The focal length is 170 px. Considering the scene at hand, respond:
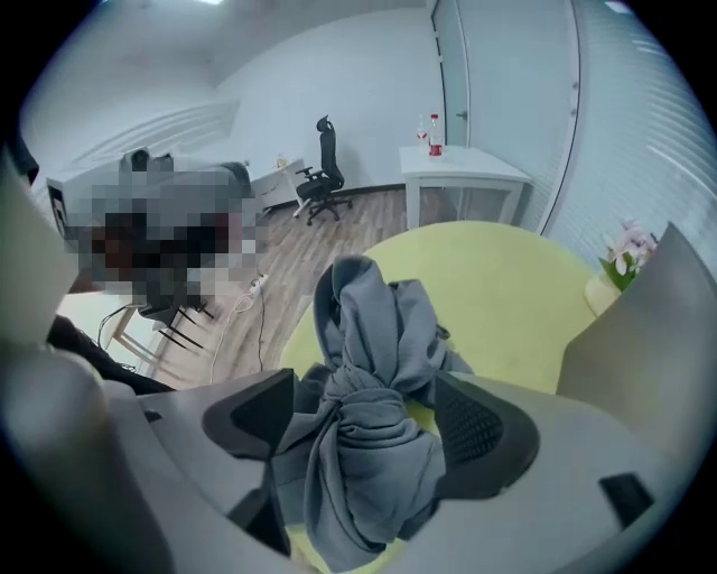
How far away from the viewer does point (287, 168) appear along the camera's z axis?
1.997 metres

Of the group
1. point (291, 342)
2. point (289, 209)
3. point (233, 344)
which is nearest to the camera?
point (291, 342)

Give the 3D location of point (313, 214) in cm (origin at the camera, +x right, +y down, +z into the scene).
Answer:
(-65.3, -102.9, 218.6)

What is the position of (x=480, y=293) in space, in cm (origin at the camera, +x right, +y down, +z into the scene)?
(21.6, 0.7, 26.9)

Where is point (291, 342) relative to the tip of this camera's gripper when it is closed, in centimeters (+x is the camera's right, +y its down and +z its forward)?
(-12.1, 4.7, 19.0)

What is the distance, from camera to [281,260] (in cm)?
180.6

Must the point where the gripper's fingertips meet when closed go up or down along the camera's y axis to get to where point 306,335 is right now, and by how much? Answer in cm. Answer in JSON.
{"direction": "down", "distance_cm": 3.3}

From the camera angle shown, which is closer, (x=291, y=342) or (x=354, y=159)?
(x=291, y=342)

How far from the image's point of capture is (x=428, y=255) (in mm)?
349

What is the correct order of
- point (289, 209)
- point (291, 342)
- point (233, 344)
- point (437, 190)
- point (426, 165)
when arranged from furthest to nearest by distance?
point (289, 209) → point (437, 190) → point (233, 344) → point (426, 165) → point (291, 342)

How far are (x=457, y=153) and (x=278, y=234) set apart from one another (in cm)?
227.5

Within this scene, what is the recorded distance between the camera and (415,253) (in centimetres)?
35.9

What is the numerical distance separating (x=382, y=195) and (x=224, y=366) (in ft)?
9.083

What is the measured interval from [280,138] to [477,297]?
10.165 ft

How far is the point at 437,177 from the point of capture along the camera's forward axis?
2.018 feet

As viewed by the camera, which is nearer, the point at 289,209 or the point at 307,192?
the point at 307,192

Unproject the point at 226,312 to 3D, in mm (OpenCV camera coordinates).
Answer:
(-1383, 239, 1486)

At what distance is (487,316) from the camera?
9.53 inches

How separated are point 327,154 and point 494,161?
175.1 cm

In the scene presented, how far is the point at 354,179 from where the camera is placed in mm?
2327

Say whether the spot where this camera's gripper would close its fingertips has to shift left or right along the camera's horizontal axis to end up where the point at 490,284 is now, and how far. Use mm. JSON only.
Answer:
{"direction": "right", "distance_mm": 252}

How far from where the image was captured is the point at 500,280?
0.895ft

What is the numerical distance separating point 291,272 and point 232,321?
75.5cm

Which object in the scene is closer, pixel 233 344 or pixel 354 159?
pixel 233 344

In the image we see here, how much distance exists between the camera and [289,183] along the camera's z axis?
2270 millimetres

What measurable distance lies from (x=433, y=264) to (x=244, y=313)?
168.0 centimetres

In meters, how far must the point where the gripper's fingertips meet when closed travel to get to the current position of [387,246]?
0.336
